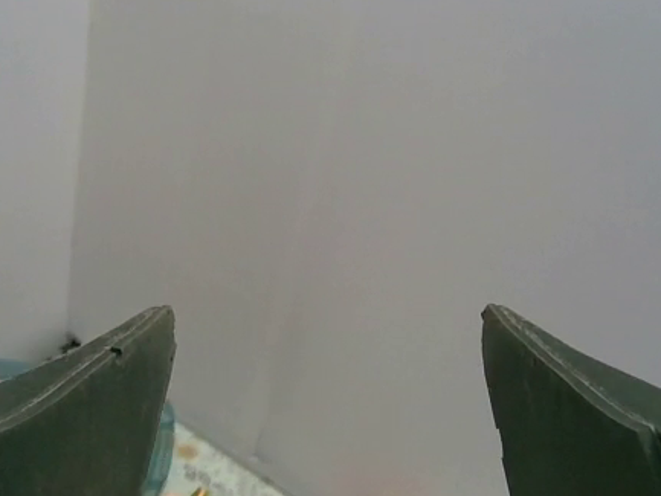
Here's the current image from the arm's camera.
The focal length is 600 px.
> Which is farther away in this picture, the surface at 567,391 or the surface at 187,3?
the surface at 187,3
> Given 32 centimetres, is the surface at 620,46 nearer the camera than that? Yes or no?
no
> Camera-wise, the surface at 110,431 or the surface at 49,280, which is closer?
the surface at 110,431
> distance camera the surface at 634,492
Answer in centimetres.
7.4 centimetres
